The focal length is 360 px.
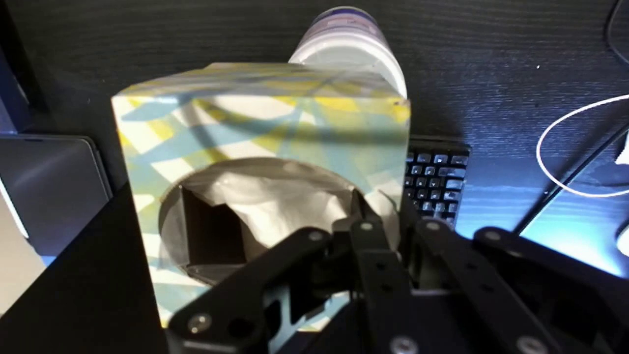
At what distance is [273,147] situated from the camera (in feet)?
0.463

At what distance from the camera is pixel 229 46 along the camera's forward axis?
1.544 feet

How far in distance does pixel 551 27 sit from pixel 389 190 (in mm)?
426

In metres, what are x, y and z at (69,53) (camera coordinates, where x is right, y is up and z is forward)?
(-0.337, 0.169, 0.491)

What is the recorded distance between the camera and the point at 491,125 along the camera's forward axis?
0.504m

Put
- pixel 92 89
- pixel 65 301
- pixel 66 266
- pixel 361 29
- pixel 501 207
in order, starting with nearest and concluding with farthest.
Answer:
pixel 361 29 < pixel 65 301 < pixel 66 266 < pixel 92 89 < pixel 501 207

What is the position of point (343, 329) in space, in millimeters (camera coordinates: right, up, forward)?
(6, -36, 84)

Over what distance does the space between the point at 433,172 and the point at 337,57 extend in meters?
0.292

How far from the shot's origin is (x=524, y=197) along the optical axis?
1.837 feet

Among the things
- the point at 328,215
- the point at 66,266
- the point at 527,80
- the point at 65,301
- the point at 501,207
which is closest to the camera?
the point at 328,215

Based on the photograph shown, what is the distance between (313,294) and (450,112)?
0.439 meters

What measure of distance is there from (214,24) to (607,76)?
0.505 meters

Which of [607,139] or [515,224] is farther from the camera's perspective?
[515,224]

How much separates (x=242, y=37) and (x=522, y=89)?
0.372 m

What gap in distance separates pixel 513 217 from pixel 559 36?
0.901 feet

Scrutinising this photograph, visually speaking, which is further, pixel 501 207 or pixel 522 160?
pixel 501 207

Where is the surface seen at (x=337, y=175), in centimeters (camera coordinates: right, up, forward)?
(0.8, 0.1, 14.6)

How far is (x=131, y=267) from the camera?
0.375 meters

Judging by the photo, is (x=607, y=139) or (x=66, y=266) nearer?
(x=66, y=266)

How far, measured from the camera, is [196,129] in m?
0.140

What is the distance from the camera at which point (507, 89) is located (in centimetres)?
47.7

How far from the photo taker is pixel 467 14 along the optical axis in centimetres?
43.5

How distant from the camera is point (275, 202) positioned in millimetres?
183
